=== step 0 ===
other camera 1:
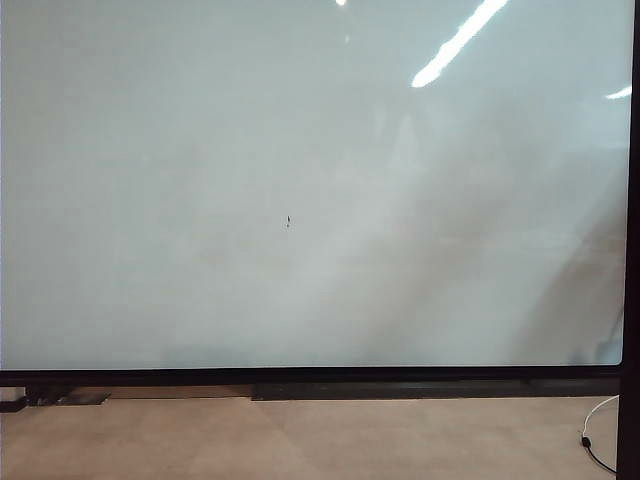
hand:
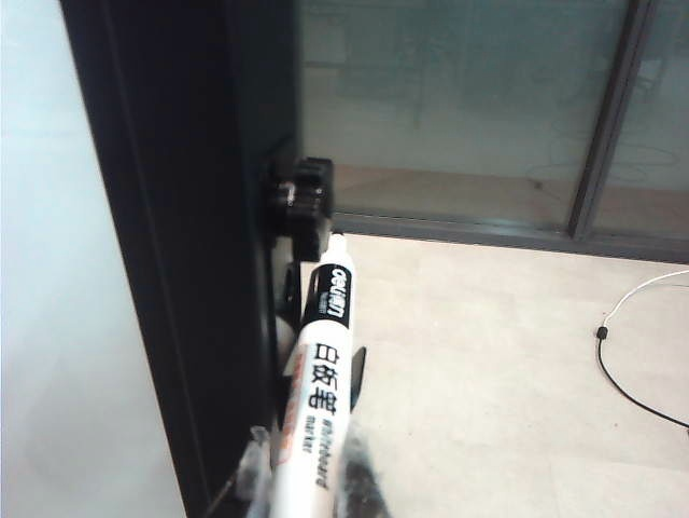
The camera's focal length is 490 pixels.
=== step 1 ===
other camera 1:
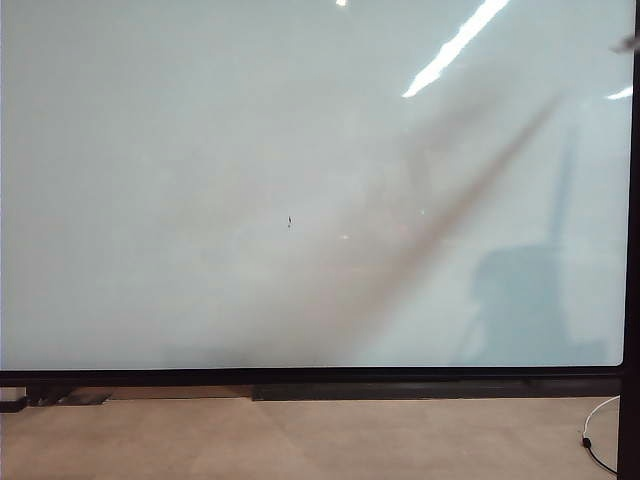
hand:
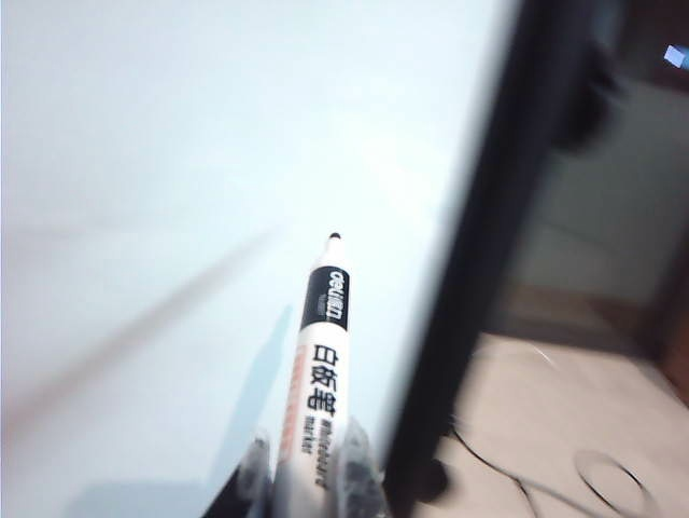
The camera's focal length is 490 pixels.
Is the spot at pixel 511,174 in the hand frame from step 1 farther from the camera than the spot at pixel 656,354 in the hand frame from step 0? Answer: No.
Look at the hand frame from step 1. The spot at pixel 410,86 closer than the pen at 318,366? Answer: No.
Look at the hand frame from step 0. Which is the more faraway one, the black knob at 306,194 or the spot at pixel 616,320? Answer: spot at pixel 616,320
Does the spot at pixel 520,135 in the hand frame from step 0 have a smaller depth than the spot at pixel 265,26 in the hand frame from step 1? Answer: No.
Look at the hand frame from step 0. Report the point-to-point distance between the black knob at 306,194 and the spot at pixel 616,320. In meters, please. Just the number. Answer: 1.70
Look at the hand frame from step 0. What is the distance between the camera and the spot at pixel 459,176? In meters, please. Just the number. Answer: 1.77
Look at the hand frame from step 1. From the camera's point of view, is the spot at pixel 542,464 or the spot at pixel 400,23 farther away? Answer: spot at pixel 542,464
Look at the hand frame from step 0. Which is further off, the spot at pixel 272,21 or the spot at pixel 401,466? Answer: spot at pixel 401,466
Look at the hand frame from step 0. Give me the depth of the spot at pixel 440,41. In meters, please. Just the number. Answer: 1.53
